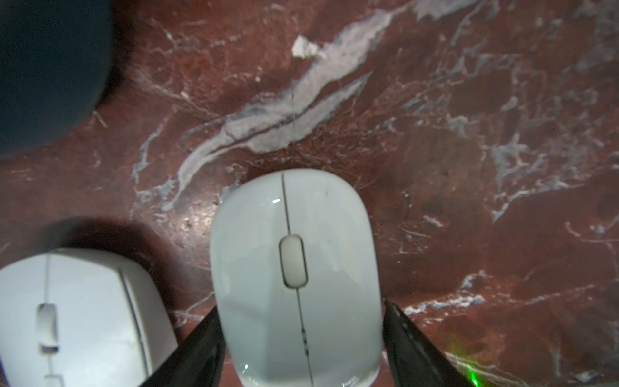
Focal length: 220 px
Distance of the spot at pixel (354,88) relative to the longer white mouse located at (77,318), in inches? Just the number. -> 4.9
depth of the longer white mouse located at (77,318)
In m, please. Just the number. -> 0.079
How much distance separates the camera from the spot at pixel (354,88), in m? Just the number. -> 0.074
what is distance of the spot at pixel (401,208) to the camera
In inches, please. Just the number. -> 3.5
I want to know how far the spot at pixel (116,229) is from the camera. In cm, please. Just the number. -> 9.1
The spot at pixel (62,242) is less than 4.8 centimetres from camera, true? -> Nope.
